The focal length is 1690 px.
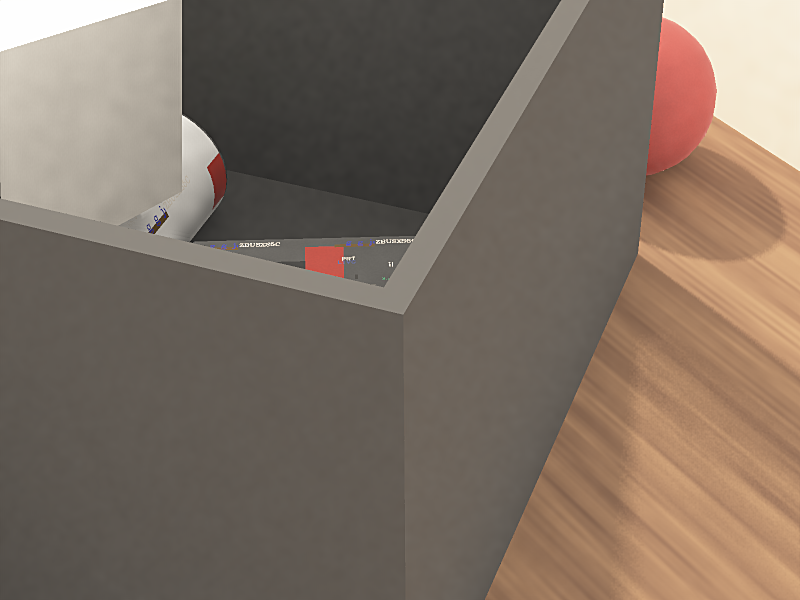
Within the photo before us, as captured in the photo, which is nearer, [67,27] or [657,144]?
[67,27]

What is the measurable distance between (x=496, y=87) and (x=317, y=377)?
0.874 feet

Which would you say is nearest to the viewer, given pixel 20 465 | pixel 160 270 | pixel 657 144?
pixel 160 270

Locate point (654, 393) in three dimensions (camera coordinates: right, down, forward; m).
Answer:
(0.091, 0.033, 0.605)

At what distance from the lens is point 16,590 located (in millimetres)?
495

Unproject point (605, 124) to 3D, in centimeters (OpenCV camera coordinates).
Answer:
(6.6, -5.7, 54.6)

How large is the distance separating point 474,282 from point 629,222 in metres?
0.217

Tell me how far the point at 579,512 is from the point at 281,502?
16.1 cm

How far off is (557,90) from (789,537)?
0.179 metres

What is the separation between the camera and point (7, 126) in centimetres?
49.0

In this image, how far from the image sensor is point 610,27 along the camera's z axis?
0.519 meters

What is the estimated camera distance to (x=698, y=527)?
1.817ft

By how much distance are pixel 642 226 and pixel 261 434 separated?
1.002ft

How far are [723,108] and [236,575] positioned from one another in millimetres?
618

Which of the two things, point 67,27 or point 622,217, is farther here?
point 622,217

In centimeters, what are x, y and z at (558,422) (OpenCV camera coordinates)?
(5.5, 4.2, 58.4)

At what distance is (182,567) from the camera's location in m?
0.459

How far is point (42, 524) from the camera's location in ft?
1.544

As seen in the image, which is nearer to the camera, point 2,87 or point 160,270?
point 160,270

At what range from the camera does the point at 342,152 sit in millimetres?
682

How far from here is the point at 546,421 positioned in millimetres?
563

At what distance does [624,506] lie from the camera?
56.1 centimetres

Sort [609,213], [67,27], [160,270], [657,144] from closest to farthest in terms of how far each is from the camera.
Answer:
[160,270], [67,27], [609,213], [657,144]
